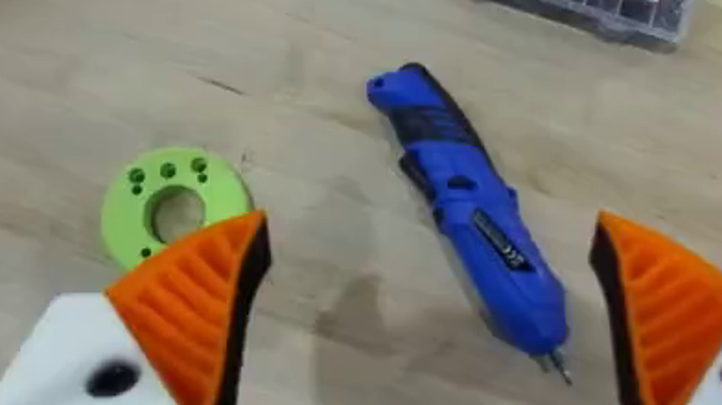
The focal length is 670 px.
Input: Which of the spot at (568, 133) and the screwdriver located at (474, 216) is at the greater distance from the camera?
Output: The spot at (568, 133)
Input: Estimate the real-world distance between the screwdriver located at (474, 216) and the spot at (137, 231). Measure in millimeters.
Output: 206 mm
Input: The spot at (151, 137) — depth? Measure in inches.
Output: 18.0 in
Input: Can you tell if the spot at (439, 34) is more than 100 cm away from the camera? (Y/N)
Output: N
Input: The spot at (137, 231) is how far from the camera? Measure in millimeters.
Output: 424 mm
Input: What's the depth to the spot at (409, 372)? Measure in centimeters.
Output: 42.9 cm
